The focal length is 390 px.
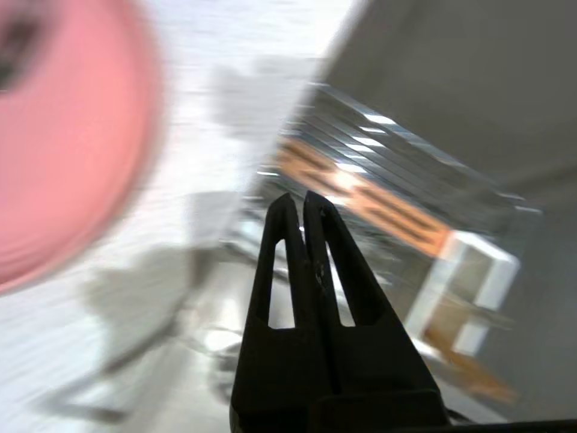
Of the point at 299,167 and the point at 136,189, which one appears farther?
the point at 299,167

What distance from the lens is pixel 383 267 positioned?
508mm

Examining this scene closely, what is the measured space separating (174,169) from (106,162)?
37 millimetres

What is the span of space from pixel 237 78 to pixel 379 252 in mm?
345

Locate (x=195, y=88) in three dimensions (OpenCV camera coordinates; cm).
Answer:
(-5.3, -7.2, 22.1)

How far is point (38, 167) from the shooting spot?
0.677 feet

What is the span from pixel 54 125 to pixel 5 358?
126 millimetres

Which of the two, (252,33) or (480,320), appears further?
(480,320)

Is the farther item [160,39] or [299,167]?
[299,167]

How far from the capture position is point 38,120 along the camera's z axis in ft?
0.683

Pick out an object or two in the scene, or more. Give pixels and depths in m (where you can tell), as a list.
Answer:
- pink plate [12, 150]: 0.206 m
- rack [372, 193]

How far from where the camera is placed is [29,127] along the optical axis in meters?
0.208

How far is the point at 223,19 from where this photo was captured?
0.227 meters

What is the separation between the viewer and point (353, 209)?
0.505 meters

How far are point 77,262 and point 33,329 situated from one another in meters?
0.041

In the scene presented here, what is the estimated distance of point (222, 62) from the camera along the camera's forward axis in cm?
22.4

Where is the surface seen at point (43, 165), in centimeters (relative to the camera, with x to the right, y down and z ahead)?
(-13.3, -2.7, 20.7)

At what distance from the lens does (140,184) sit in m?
0.210
